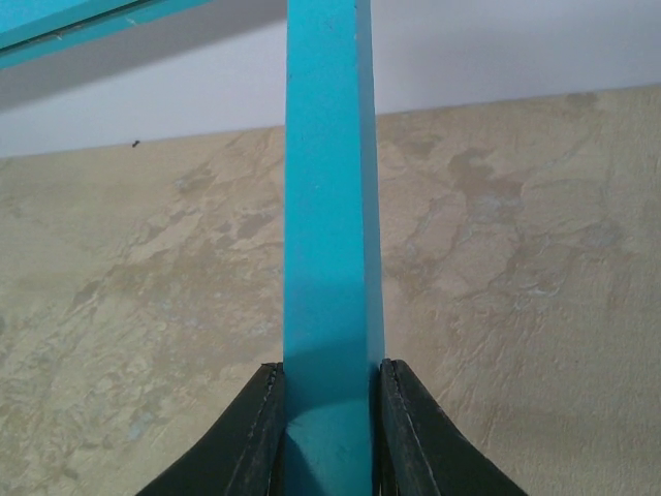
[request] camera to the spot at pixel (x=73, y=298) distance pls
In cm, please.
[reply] 24.3
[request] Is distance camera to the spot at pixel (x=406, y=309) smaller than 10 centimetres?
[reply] no
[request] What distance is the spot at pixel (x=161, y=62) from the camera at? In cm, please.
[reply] 24.0
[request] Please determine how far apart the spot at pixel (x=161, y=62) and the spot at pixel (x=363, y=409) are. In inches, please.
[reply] 9.4
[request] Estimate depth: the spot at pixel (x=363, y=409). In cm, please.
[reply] 7.8
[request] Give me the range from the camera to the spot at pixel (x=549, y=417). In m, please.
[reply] 0.139
